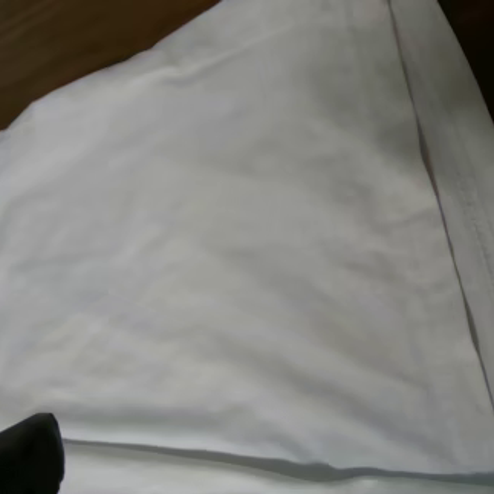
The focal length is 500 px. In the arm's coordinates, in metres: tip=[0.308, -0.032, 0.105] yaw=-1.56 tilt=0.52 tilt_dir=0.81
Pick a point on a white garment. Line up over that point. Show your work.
White garment: at (156, 269)
Where the gripper would land: (409, 340)
Gap right in the image ≈ -0.127 m
Gap up in the image ≈ 0.024 m
Image right, in the arm's axes = (cos(yaw), sin(yaw)) = (cos(-1.56), sin(-1.56)) = (0.011, -1.000)
Image up, in the arm's axes = (-sin(yaw), cos(yaw)) = (1.000, 0.011)
Move = gap right × image right + gap up × image up = -0.127 × (0.011, -1.000) + 0.024 × (1.000, 0.011) = (0.023, 0.127) m
New position = tip + move = (0.308, -0.032) + (0.023, 0.127) = (0.331, 0.095) m
Length of the move = √(0.023² + 0.127²) = 0.129 m
Lined up to begin with (within 0.02 m)? 0.129 ≥ 0.02, so no
